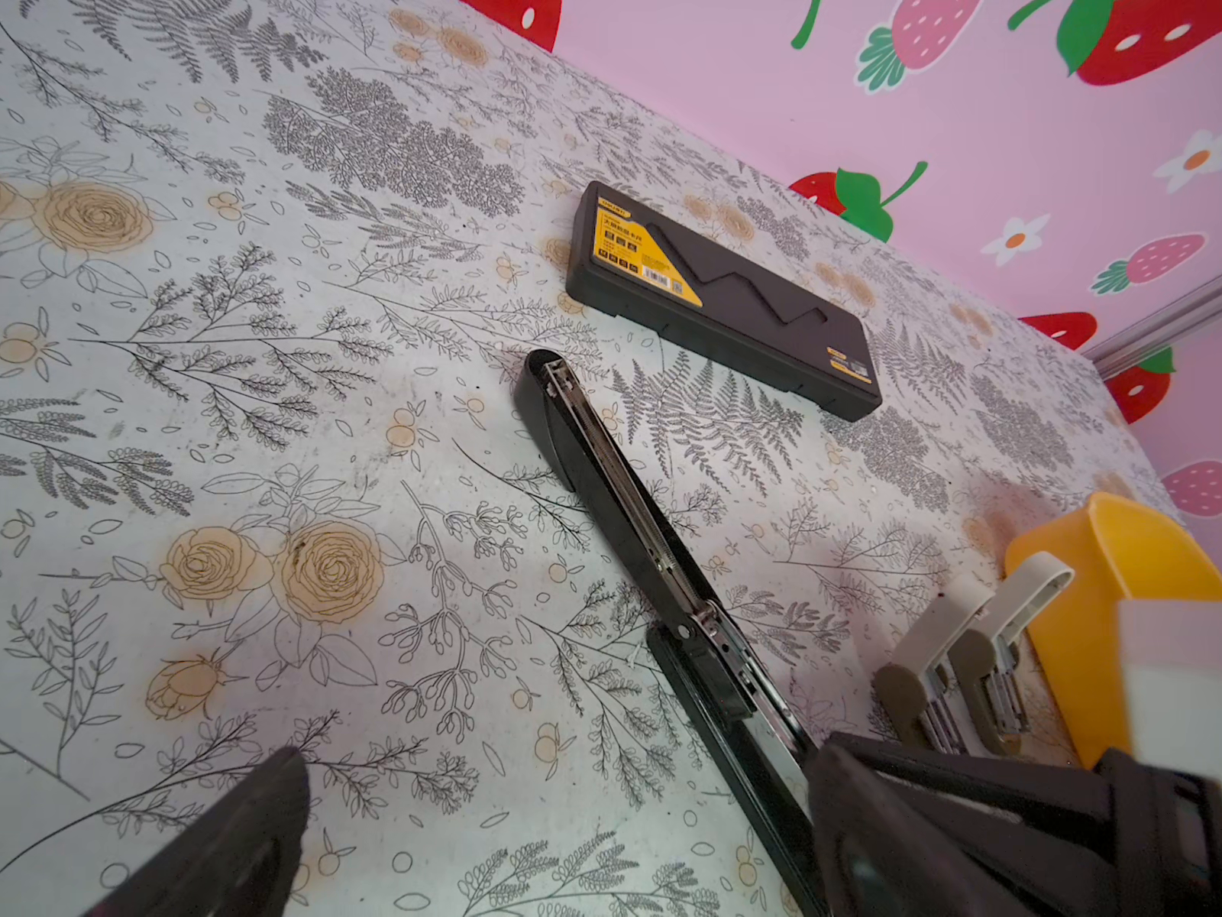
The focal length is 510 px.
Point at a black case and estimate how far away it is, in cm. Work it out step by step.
Position in the image: (759, 326)
Endpoints: (573, 233), (878, 389)
Size in pixels = sqrt((878 - 573)^2 + (389 - 233)^2) = 343 px
True size: about 24.8 cm
Distance = focal length * true size / size in pixels = 510 * 24.8 / 343 = 36.9 cm
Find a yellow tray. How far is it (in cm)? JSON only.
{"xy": [1130, 552], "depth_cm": 40.9}
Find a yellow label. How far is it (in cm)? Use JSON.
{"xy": [626, 246], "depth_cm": 33.1}
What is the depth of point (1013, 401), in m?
0.537
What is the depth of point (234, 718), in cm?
17.1
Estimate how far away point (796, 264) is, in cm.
47.4
